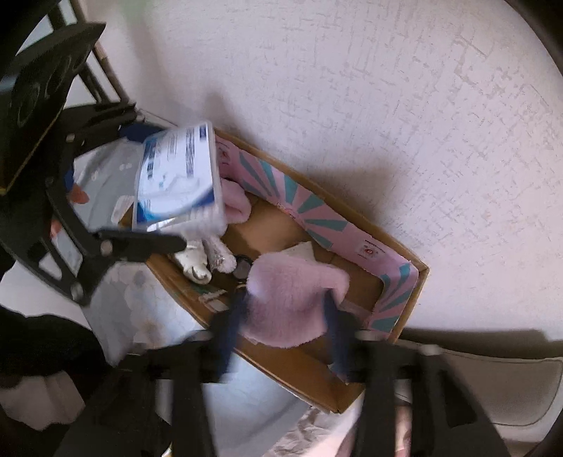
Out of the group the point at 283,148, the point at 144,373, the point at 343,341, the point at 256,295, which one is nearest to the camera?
the point at 144,373

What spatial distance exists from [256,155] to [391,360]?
8.86 inches

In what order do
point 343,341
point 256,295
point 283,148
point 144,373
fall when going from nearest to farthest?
point 144,373 < point 343,341 < point 256,295 < point 283,148

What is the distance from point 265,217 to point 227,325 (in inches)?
8.84

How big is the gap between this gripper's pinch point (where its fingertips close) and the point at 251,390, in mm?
193

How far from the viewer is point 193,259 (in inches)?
9.31

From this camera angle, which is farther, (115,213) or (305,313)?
(115,213)

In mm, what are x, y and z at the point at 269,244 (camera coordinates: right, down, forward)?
(-16, 9, 294)

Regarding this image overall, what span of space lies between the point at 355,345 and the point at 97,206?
0.463 m

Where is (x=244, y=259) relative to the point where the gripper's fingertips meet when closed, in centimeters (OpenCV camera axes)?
(-4.7, -0.8, 14.4)

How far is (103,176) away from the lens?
0.328m

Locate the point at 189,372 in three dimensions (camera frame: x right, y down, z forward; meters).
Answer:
(-0.033, 0.049, 0.062)

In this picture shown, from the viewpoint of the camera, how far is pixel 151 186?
13.5 centimetres

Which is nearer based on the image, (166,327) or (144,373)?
(144,373)

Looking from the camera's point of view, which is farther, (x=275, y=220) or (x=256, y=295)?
(x=275, y=220)

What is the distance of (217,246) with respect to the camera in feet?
0.803

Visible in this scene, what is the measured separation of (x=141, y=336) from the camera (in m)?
0.241

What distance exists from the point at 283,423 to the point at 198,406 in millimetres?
259

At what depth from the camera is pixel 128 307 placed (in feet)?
0.833

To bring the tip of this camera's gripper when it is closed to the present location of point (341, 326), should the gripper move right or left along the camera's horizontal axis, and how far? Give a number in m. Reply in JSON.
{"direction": "right", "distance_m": 0.027}

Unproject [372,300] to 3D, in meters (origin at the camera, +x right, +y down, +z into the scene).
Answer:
(0.120, 0.083, 0.259)

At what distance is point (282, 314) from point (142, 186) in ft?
0.441

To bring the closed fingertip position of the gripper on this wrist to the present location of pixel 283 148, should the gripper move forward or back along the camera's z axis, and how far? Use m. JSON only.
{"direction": "forward", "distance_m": 0.077}

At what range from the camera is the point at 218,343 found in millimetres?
81

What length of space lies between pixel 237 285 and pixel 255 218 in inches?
3.84

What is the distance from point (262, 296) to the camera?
0.392ft

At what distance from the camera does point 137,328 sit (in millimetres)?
244
